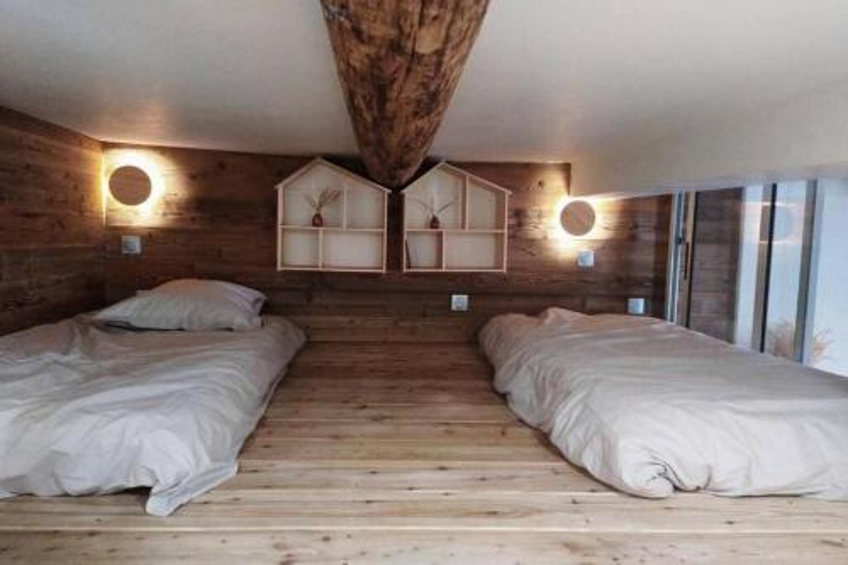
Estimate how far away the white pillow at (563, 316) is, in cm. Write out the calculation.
Opposite edges: (539, 316), (586, 315)
Real size ≈ 32.6 cm
Size in the image = √((586 - 539)² + (316 - 315)²) = 47 px
Focal length ≈ 540 px
Distance = focal length × real size / size in the image = 540 × 32.6 / 47 = 374.6 cm
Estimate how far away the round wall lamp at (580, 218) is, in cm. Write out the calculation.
Opposite edges: (559, 217), (596, 217)
Real size ≈ 28.3 cm
Size in the image = 596 - 559 = 37 px
Distance = focal length × real size / size in the image = 540 × 28.3 / 37 = 413.0 cm
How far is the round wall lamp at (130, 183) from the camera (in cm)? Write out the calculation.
Opposite edges: (107, 186), (152, 186)
Real size ≈ 30.6 cm
Size in the image = 152 - 107 = 45 px
Distance = focal length × real size / size in the image = 540 × 30.6 / 45 = 367.2 cm
